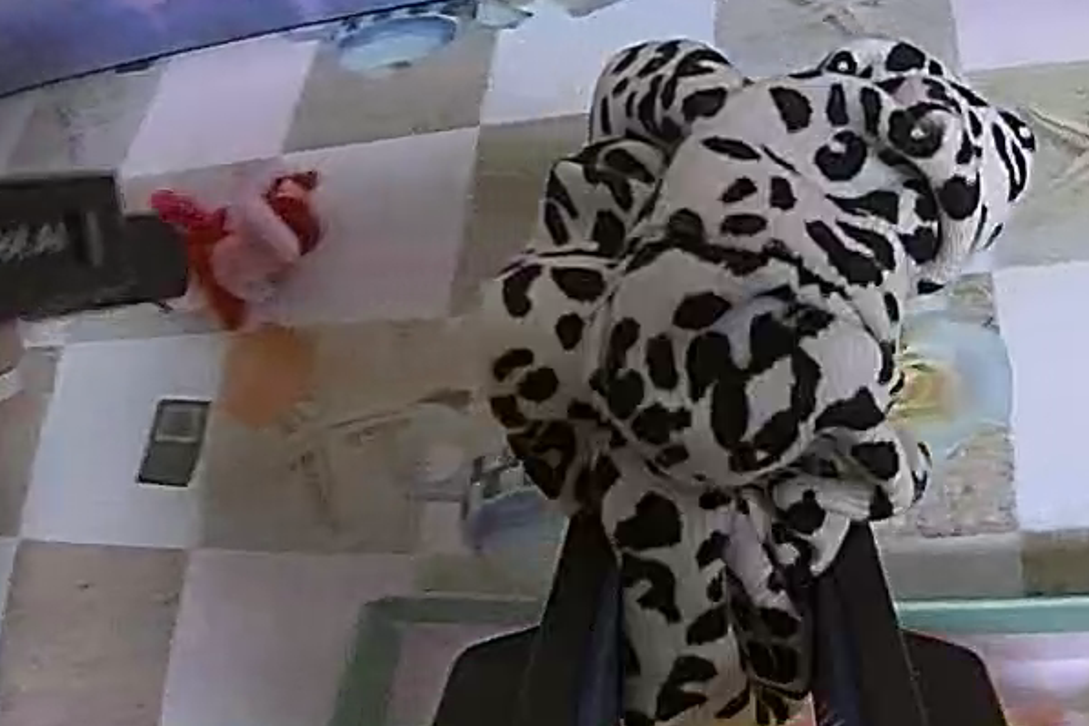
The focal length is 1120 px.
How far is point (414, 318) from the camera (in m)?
0.280
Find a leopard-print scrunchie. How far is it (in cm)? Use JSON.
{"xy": [719, 280], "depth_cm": 10.1}
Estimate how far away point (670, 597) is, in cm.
10.3
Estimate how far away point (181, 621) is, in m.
0.246
